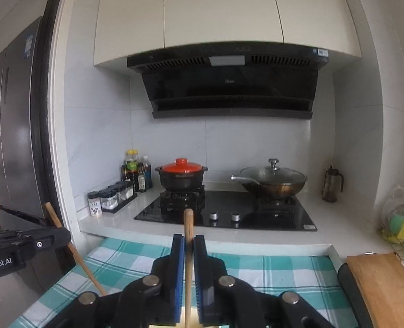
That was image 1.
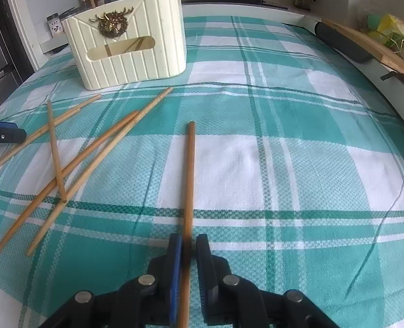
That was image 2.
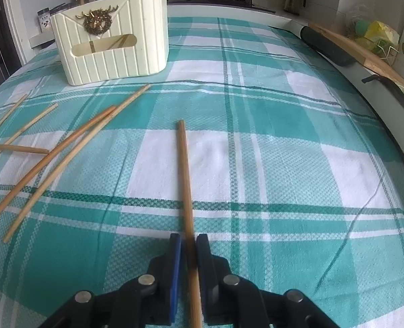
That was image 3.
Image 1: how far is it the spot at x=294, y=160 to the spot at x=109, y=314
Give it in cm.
122.2 cm

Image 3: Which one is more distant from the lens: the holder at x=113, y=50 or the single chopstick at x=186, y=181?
the holder

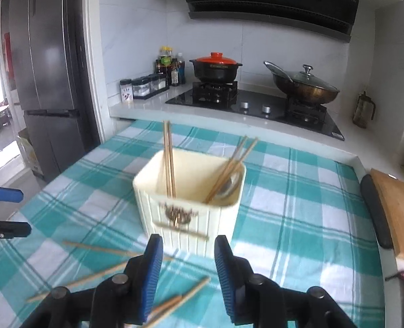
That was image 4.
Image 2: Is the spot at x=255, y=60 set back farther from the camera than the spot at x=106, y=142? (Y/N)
Y

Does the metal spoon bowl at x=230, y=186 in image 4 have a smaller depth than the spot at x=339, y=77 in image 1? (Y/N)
Y

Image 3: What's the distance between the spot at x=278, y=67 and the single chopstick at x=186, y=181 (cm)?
28.8 cm

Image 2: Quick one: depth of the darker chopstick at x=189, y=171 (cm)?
16.1 cm

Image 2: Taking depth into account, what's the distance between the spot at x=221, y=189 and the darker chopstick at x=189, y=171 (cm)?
2.8 cm

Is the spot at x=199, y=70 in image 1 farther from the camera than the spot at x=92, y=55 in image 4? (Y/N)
Y

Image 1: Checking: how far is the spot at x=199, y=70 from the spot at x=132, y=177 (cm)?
70.6 cm

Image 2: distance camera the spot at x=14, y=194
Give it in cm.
15.3 cm

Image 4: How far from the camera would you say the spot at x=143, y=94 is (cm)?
93.7 cm

